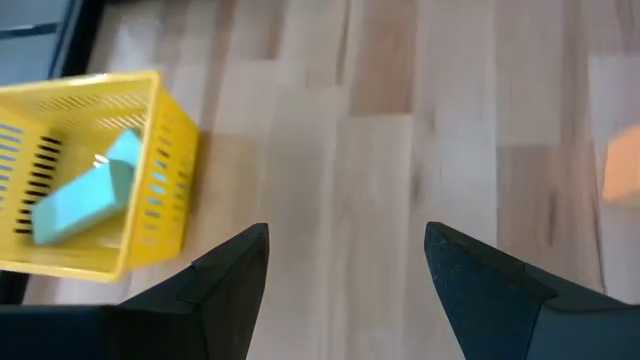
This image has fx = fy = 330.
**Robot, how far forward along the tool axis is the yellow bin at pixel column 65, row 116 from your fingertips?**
Roughly 0.141 metres.

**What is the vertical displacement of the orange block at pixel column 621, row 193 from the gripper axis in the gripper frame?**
Just 0.003 metres up.

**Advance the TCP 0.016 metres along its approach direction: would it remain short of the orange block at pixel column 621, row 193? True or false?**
True

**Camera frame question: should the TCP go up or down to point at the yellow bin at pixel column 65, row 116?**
Head up to aim at the yellow bin at pixel column 65, row 116.

